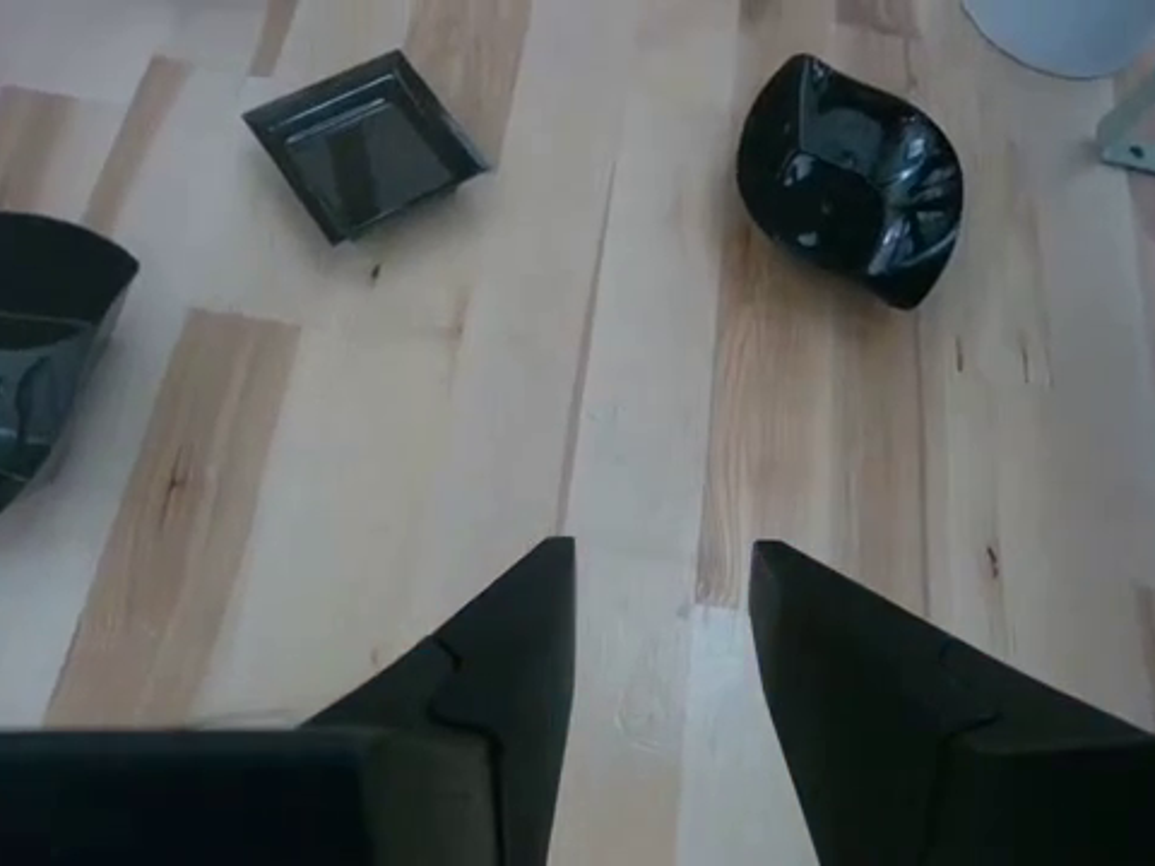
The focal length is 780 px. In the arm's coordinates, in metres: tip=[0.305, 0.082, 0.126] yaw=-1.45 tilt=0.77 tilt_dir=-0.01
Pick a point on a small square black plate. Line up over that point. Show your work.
Small square black plate: pixel (366, 145)
Going straight down, the gripper lands at: (570, 681)
Offset right in the image ≈ -0.078 m
Offset up in the image ≈ 0.181 m
Image right, in the arm's axes = (cos(yaw), sin(yaw)) = (cos(-1.45), sin(-1.45)) = (0.121, -0.993)
Image up, in the arm's axes = (-sin(yaw), cos(yaw)) = (0.993, 0.121)
Move = offset right * image right + offset up * image up = -0.078 * (0.121, -0.993) + 0.181 * (0.993, 0.121) = (0.170, 0.099) m
Goal = tip + move = (0.305, 0.082) + (0.170, 0.099) = (0.475, 0.181) m
Length of the move = sqrt(0.170^2 + 0.099^2) = 0.197 m
Lined up before moving (within 0.02 m)? 0.197 >= 0.02, so no
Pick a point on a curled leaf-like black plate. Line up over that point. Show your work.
Curled leaf-like black plate: pixel (848, 159)
Going straight down, the gripper lands at: (570, 681)
Offset right in the image ≈ 0.102 m
Offset up in the image ≈ 0.192 m
Image right, in the arm's axes = (cos(yaw), sin(yaw)) = (cos(-1.45), sin(-1.45)) = (0.121, -0.993)
Image up, in the arm's axes = (-sin(yaw), cos(yaw)) = (0.993, 0.121)
Move = offset right * image right + offset up * image up = 0.102 * (0.121, -0.993) + 0.192 * (0.993, 0.121) = (0.203, -0.078) m
Goal = tip + move = (0.305, 0.082) + (0.203, -0.078) = (0.508, 0.004) m
Length of the move = sqrt(0.203^2 + (-0.078)^2) = 0.217 m
Lined up before moving (within 0.02 m)? 0.217 >= 0.02, so no
